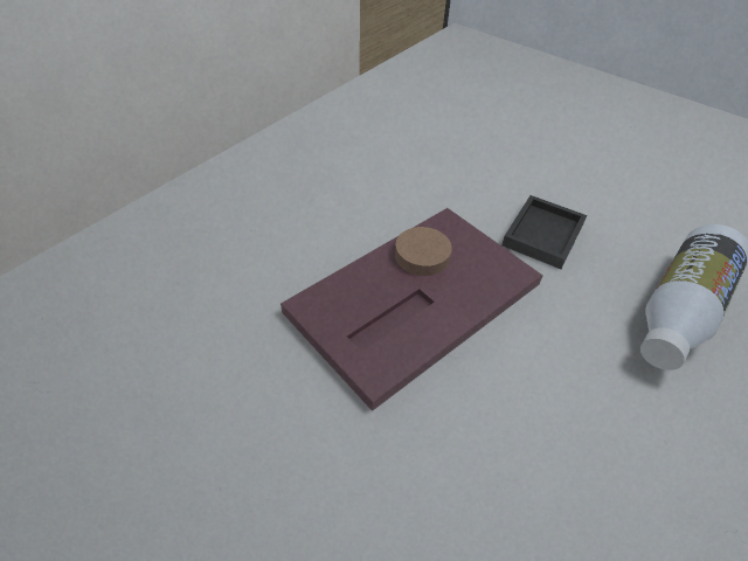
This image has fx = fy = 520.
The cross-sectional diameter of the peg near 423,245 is 0.050 metres.
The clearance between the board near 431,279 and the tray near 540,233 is 0.012 metres.
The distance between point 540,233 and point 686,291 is 0.143 metres.
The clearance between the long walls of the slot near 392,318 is 0.019 metres.
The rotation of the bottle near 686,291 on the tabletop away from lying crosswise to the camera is 51 deg.
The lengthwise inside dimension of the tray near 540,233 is 0.063 metres.
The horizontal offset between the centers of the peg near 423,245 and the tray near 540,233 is 0.131 metres.
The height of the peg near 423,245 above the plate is 0.013 metres.
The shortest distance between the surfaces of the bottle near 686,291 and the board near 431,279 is 0.084 metres.
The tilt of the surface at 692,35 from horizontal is 90 deg.
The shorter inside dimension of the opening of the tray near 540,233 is 0.049 metres.
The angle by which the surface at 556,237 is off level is 0 deg.
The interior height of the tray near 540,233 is 0.008 metres.
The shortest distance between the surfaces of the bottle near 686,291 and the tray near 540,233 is 0.076 metres.
